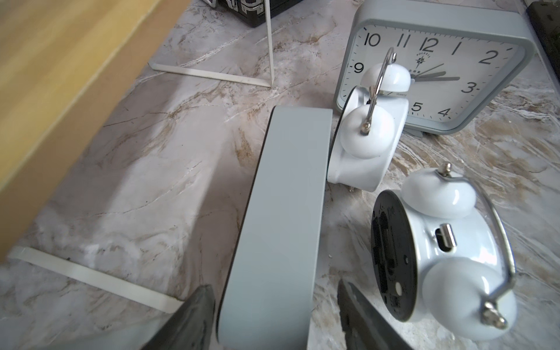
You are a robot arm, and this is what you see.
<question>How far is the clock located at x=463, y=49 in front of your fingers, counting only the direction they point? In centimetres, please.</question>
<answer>14.0 centimetres.</answer>
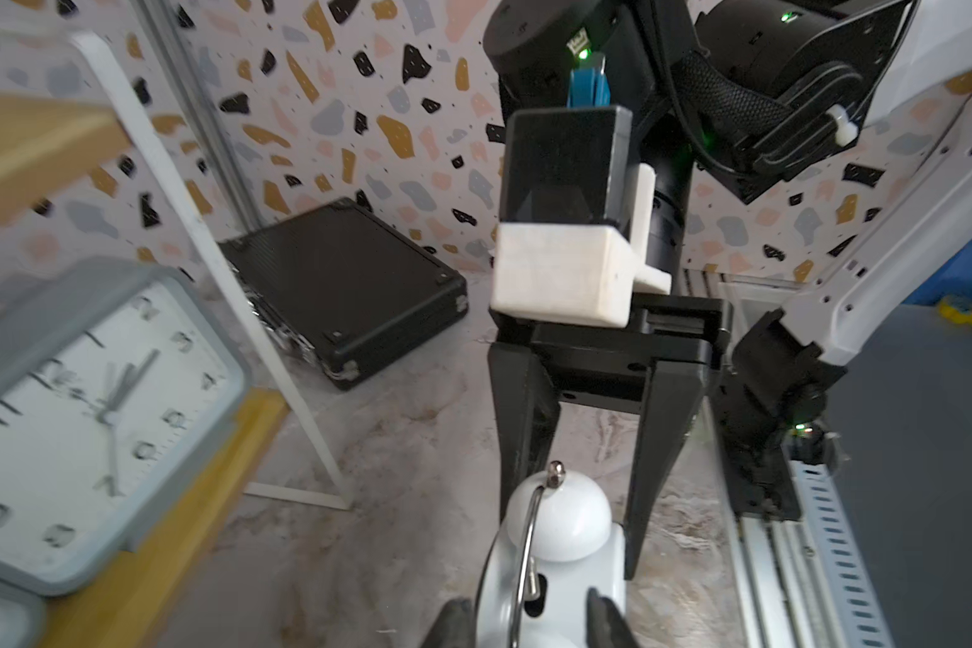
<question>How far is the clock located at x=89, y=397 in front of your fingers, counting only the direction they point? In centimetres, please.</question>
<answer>11.8 centimetres.</answer>
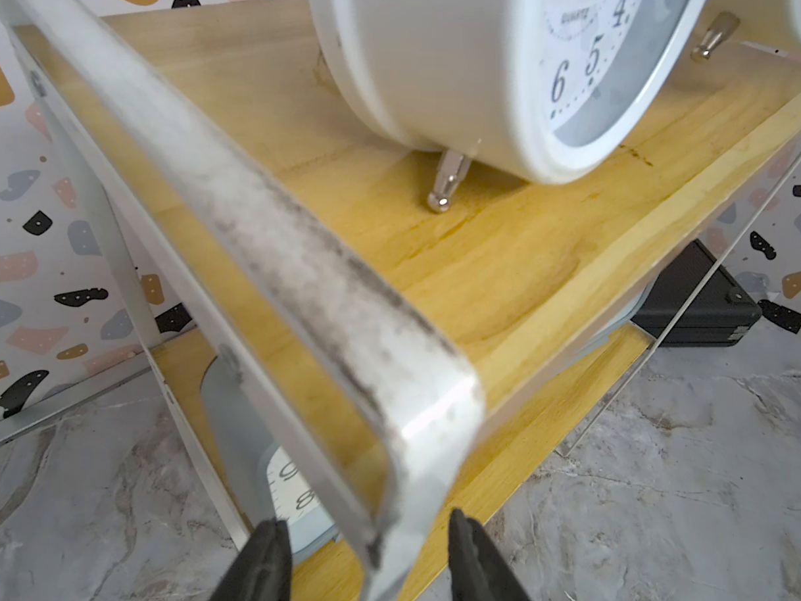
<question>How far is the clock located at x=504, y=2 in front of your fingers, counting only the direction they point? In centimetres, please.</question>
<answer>1.0 centimetres.</answer>
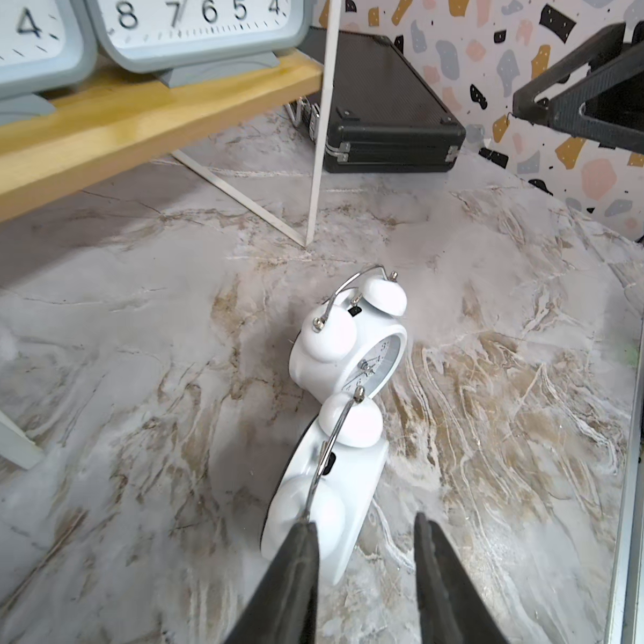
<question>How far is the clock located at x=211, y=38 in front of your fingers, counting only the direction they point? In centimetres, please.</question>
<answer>20.6 centimetres.</answer>
